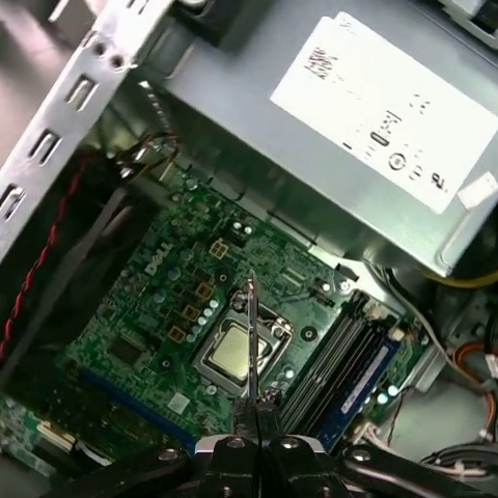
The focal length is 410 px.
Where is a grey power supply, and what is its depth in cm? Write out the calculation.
Location: (356, 135)
Edges: (236, 33), (492, 208)
Apparent size = sqrt((492 - 236)^2 + (208 - 33)^2) = 310 px
Physical size ≈ 11.7 cm
Distance = focal length * physical size / apparent size = 410 * 11.7 / 310 = 15.5 cm
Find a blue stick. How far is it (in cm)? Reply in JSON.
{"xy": [366, 376], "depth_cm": 28.3}
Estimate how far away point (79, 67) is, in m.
0.136
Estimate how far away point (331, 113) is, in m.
0.153
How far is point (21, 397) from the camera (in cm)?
23.0
